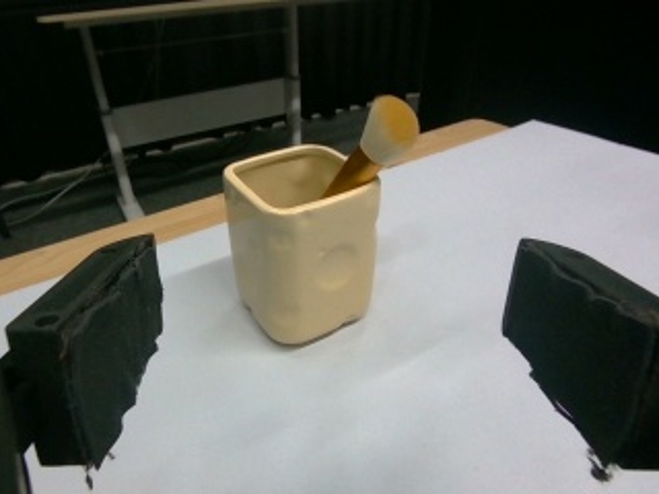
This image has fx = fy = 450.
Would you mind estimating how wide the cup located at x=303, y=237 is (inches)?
3.8 inches
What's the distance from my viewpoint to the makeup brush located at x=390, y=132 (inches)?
9.7 inches
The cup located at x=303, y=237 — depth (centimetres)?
25.6 centimetres
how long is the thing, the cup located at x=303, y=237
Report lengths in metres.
0.138 metres
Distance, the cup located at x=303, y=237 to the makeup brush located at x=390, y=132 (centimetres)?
7.5 centimetres
